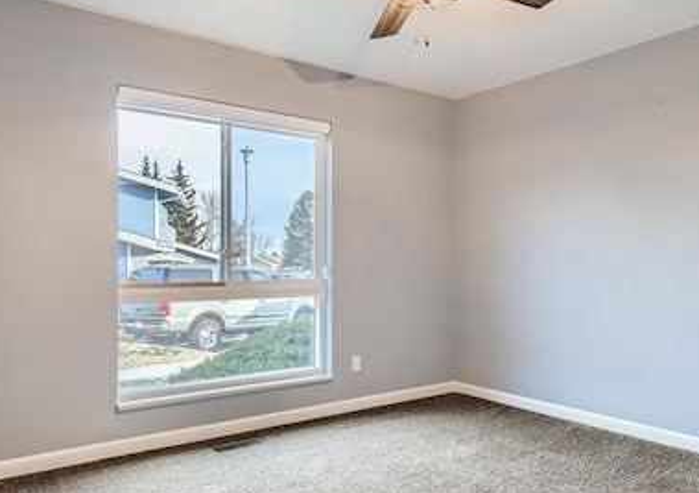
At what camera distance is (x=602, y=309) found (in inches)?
148

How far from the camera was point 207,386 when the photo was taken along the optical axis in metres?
3.25

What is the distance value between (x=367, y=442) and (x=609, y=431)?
5.23ft

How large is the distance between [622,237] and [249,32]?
2662 millimetres

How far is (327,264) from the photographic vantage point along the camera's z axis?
3865 mm

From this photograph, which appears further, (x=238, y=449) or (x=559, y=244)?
(x=559, y=244)

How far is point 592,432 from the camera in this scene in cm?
357

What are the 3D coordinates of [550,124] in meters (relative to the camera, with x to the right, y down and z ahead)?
(1.39, -0.85, 4.08)

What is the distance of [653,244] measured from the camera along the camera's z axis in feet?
11.6

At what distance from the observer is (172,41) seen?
3150 mm

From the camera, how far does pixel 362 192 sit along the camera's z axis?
4050 millimetres

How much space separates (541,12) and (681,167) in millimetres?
1254

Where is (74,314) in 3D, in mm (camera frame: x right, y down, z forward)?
(-1487, 368, 2715)

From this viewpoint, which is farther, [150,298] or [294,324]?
[294,324]

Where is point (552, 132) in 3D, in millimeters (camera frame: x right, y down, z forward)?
(1403, -795, 4069)

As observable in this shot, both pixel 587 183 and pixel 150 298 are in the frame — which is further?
pixel 587 183

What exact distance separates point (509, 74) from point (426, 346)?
2.12 meters

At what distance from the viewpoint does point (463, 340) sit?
14.8ft

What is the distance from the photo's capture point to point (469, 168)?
456 cm

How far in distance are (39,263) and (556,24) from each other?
3144mm

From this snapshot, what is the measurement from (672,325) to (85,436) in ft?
11.4
